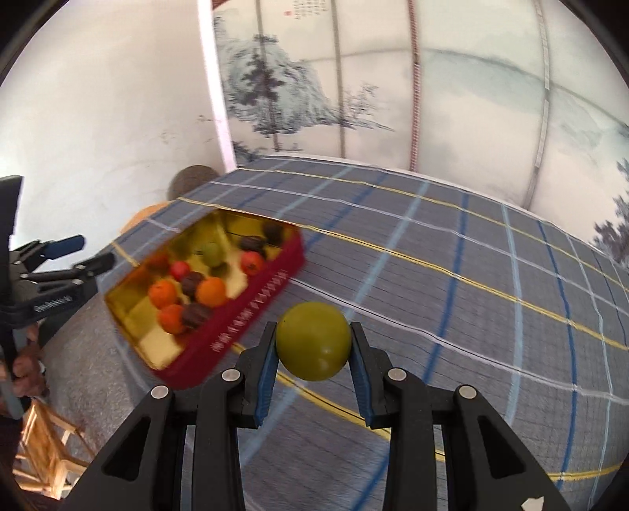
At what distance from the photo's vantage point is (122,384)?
191mm

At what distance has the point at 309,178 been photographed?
1.813ft

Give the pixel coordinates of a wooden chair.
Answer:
(43, 451)

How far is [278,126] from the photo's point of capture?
131.9cm

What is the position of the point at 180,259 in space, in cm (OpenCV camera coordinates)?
(-20.3, -1.4, 33.4)

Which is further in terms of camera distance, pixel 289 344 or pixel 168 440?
pixel 289 344

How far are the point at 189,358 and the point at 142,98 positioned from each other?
176.9 cm

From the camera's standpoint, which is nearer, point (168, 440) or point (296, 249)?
point (168, 440)

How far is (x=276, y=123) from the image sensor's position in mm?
1307

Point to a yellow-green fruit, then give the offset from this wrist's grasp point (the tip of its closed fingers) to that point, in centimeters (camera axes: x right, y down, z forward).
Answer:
(313, 346), offset (-0.1, -0.5, -3.5)

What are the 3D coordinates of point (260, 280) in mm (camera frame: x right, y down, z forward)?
(-53, 12, 243)

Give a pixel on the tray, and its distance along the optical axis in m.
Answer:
[251,310], 0.244 m

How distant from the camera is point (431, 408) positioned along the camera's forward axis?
0.201 ft

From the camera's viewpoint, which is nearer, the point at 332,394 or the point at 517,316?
the point at 332,394

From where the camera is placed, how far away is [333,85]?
97.0cm

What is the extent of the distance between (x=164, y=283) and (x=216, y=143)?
5.872 feet

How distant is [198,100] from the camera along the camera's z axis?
1.331 metres

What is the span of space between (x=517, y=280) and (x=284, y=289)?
33.0cm

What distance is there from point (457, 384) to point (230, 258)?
0.326m

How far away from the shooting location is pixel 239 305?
224 millimetres
